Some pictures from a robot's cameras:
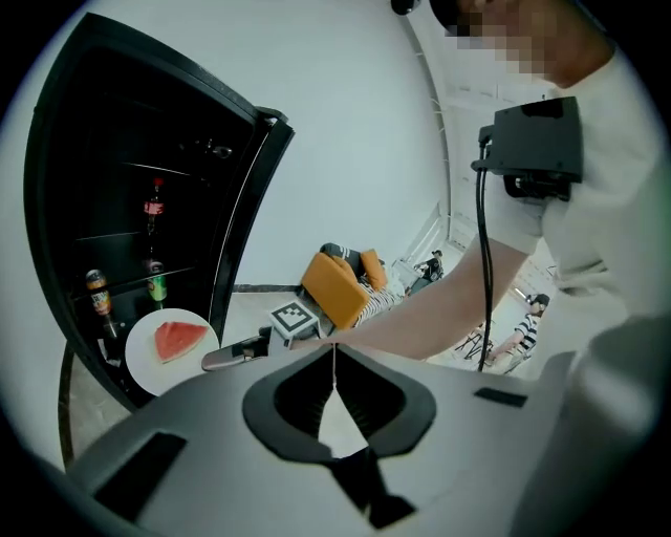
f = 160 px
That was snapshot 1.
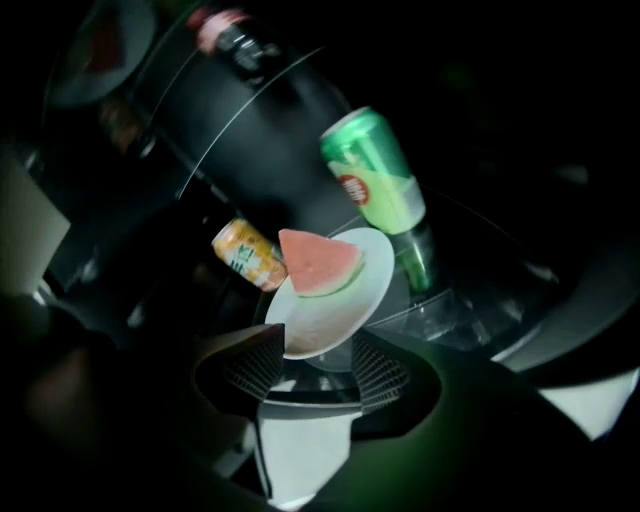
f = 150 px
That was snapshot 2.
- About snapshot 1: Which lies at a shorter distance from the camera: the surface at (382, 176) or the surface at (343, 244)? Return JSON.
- {"result": "surface at (382, 176)"}
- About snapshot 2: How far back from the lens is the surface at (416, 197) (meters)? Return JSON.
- {"result_m": 0.13}
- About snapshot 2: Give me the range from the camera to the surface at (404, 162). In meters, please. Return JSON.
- {"result_m": 0.12}
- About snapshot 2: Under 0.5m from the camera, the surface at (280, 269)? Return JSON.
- {"result": true}
